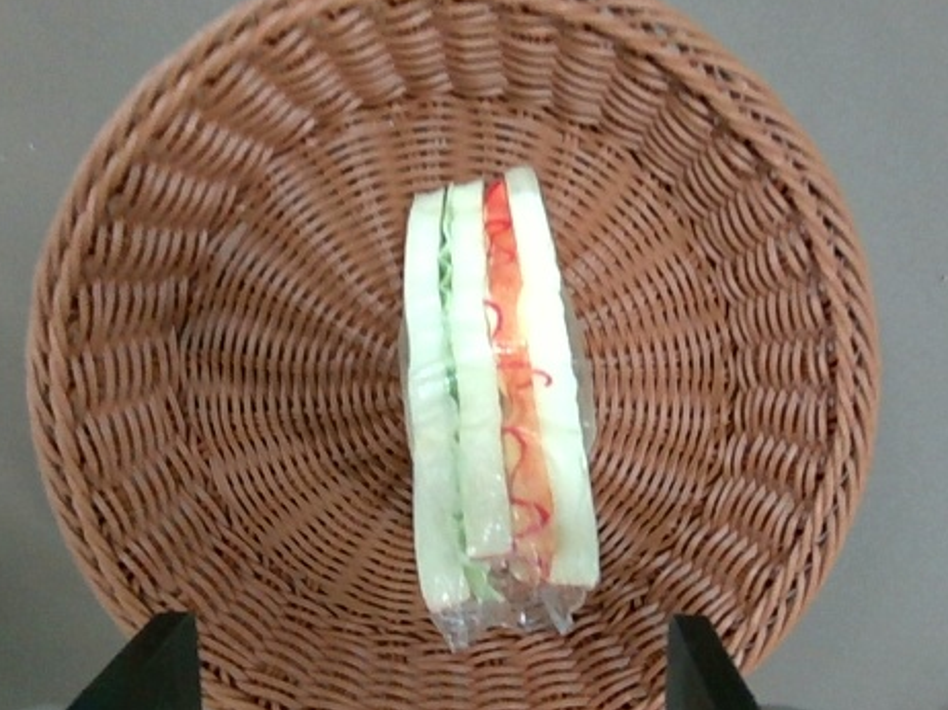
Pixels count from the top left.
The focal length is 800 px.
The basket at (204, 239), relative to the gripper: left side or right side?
left
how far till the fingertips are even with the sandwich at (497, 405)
68 mm
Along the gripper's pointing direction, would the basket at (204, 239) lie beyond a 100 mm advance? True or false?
true
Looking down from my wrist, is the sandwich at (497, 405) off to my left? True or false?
false
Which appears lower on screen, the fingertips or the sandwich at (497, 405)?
the fingertips
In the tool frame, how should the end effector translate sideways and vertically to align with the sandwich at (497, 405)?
12 mm right / 32 mm up
